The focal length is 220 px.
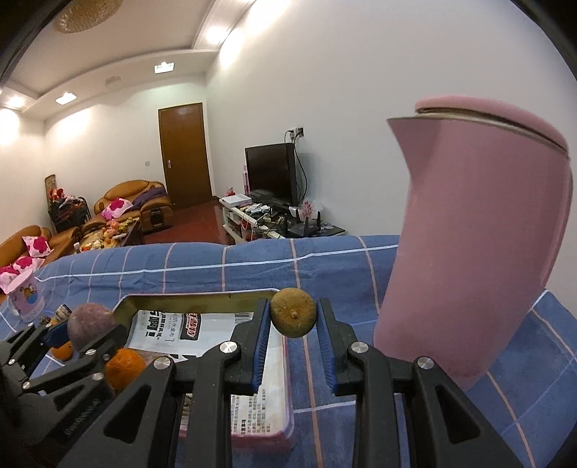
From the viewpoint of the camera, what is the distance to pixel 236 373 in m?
0.066

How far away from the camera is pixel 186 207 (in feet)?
13.103

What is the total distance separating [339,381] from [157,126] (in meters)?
4.598

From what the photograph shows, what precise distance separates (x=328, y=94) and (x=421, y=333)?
1.414 m

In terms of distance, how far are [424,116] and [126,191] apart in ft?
13.455

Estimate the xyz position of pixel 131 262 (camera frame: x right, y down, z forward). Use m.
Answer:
(-0.247, 0.022, 0.279)

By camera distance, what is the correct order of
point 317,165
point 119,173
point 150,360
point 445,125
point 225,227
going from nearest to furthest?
point 445,125, point 150,360, point 317,165, point 225,227, point 119,173

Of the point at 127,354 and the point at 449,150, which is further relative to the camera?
the point at 127,354

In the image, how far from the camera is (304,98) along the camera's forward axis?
4.253 ft

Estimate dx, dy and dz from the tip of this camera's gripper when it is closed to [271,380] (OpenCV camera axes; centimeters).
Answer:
(-1.8, 8.1, 4.0)

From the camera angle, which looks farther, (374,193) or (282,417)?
(374,193)

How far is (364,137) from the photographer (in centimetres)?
102.4

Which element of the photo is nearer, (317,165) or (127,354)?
(127,354)

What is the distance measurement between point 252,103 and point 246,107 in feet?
0.622

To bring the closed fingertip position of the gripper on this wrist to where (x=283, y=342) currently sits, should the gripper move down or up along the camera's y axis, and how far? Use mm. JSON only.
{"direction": "down", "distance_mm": 59}

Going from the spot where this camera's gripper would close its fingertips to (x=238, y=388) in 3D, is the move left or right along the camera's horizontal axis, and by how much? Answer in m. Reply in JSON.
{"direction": "left", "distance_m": 0.019}

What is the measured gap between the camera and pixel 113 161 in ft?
9.340

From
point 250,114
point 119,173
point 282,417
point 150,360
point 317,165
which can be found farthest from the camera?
point 119,173

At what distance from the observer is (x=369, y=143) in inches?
39.72

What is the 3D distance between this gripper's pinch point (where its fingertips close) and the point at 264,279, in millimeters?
133

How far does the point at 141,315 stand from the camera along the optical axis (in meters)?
0.227

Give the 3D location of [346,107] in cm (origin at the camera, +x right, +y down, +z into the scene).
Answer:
(31.4, -79.3, 104.5)

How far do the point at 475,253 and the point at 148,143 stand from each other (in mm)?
4554

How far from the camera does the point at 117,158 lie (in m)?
2.888

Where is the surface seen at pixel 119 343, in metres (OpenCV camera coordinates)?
(-0.132, 0.074, 0.121)

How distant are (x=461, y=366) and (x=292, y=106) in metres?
1.766

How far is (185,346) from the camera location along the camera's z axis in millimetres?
205
